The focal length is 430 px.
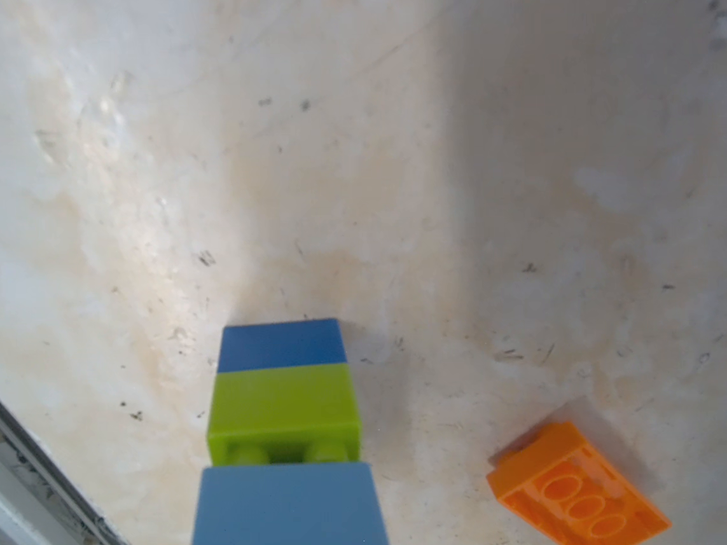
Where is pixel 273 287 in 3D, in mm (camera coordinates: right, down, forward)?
(-24, 4, 108)

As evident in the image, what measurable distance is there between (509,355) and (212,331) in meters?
0.086

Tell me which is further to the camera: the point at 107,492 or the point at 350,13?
the point at 107,492

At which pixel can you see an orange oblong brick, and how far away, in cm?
(580,495), 15.2 cm

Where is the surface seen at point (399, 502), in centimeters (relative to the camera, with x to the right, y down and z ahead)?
(1.3, 8.1, 15.5)

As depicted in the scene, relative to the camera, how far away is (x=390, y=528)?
16.1 cm

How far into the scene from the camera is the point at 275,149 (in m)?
0.095

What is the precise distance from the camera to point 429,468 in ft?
0.490

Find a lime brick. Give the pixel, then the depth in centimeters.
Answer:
[285, 409], 8.6 centimeters

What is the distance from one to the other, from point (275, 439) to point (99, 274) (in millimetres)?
59

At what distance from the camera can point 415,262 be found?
0.114 m

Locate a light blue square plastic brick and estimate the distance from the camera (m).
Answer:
[287, 526], 0.065 m

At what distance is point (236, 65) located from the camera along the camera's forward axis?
0.286 feet

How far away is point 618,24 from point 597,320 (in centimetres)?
6.8

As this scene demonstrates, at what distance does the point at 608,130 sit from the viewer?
109mm

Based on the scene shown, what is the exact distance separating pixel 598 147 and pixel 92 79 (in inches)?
4.27

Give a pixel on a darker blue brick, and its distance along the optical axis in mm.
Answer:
(280, 346), 104 mm

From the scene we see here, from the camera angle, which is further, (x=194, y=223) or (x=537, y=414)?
(x=537, y=414)

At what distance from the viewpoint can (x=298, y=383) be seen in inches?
3.67

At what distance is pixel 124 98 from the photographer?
0.085 m
